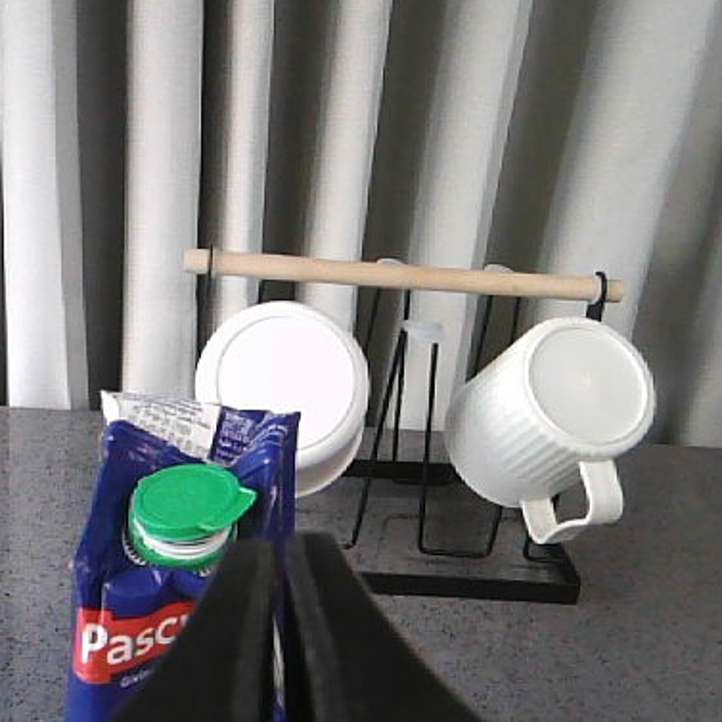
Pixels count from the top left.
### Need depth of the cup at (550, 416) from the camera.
455 millimeters.

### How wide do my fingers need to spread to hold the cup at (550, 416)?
113 millimeters.

